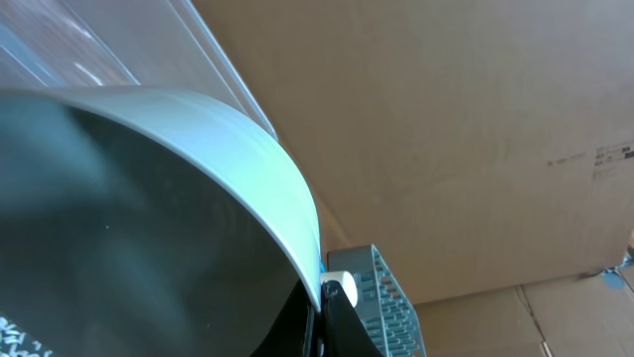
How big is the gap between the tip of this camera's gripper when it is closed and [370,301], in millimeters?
583

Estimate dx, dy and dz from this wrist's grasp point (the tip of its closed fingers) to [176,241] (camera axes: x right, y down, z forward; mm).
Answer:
(-61, -6, 46)

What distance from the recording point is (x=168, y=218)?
0.450 feet

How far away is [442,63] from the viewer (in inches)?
23.04

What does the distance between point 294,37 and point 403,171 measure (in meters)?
0.40

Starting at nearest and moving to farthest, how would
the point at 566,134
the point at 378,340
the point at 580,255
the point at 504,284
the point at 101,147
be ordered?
the point at 101,147 < the point at 378,340 < the point at 566,134 < the point at 580,255 < the point at 504,284

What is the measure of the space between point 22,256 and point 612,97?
0.88m

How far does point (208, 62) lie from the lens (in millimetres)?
334

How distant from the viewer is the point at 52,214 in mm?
112

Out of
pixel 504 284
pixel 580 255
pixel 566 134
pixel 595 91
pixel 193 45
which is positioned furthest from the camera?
pixel 504 284

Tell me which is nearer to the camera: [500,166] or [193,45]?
[193,45]

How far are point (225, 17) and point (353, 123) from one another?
0.31 metres

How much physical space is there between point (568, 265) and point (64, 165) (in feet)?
4.47

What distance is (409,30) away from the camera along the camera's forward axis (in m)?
0.54

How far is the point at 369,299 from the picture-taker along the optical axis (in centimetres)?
63.3

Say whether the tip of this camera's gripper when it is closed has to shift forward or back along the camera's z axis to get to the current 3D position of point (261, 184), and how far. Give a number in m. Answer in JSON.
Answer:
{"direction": "back", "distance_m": 0.020}

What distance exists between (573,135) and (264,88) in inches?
26.41

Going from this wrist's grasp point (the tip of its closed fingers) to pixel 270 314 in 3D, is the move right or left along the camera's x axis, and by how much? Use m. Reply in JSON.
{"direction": "left", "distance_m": 0.019}

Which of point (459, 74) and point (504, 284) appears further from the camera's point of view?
point (504, 284)

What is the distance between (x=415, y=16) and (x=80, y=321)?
577 mm

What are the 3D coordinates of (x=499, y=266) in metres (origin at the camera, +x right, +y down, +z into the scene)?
(0.609, 0.291, 1.070)

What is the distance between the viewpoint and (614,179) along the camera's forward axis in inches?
31.12

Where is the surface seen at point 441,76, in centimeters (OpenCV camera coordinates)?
(23.2, -19.2, 60.2)

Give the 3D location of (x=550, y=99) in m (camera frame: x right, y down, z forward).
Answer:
(0.463, -0.159, 0.634)

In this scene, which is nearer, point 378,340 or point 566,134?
point 378,340

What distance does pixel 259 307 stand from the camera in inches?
5.45

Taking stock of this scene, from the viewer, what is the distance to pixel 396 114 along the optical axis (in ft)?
2.16
